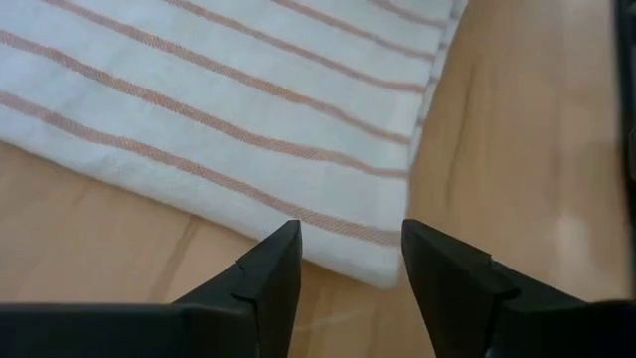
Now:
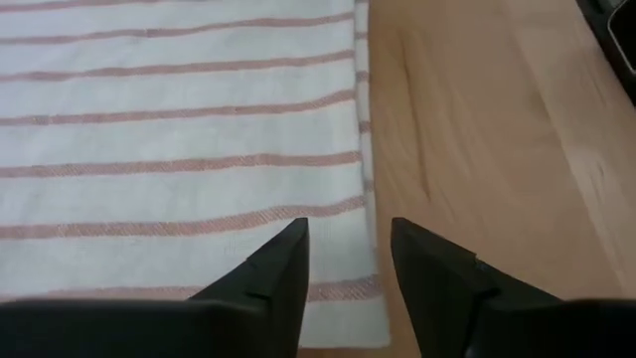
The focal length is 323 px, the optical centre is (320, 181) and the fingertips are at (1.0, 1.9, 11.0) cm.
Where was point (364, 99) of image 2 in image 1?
[428, 100]
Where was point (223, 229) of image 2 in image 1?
[281, 150]
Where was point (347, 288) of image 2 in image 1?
[373, 233]
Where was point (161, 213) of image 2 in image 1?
[231, 116]
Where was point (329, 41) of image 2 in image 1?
[418, 38]
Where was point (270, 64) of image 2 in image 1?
[362, 33]
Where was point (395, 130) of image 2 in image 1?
[441, 137]
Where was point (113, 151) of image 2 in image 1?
[204, 45]
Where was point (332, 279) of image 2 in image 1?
[362, 222]
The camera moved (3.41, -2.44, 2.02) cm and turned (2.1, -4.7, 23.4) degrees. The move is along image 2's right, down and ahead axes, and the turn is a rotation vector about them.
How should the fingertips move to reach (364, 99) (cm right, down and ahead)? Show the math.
In image 1: (428, 100)
Lens distortion: small
With the camera's turn undone = (428, 100) rotated by (-2.1, 4.7, -23.4) degrees = (416, 68)
Parallax in x = 416 - 364 = 52 px
Pixels from centre = 416 - 320 = 96 px
Depth = (focal length * move right - pixels from centre * move ahead) / parallax = (323 * 3.41 - 96 * 2.02) / 52 = (1101.43 - 193.92) / 52 = 907.51 / 52 = 17.5 cm
Right of the camera = (x - centre x) * depth / focal length = (364 - 320) * 17.5 / 323 = 2.4 cm
Down from the camera = (y - centre y) * depth / focal length = (99 - 181) * 17.5 / 323 = -4.4 cm
From the fingertips = (right, down, depth) - fingertips = (2.4, -4.4, 17.5) - (1.0, 1.9, 11.0) = (1.4, -6.3, 6.5) cm
Between the fingers? no
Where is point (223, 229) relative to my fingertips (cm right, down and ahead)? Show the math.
In image 1: (281, 150)
Lens distortion: small
With the camera's turn undone = (281, 150) rotated by (-2.1, 4.7, -23.4) degrees = (300, 174)
Parallax in x = 300 - 223 = 77 px
Pixels from centre = 300 - 320 = -20 px
Depth = (focal length * move right - pixels from centre * move ahead) / parallax = (323 * 3.41 - (-20) * 2.02) / 77 = (1101.43 - (-40.4)) / 77 = 1141.83 / 77 = 14.8 cm
Right of the camera = (x - centre x) * depth / focal length = (223 - 320) * 14.8 / 323 = -4.4 cm
Down from the camera = (y - centre y) * depth / focal length = (229 - 181) * 14.8 / 323 = 2.2 cm
From the fingertips = (right, down, depth) - fingertips = (-4.4, 2.2, 14.8) - (1.0, 1.9, 11.0) = (-5.4, 0.3, 3.8) cm
Between the fingers? no
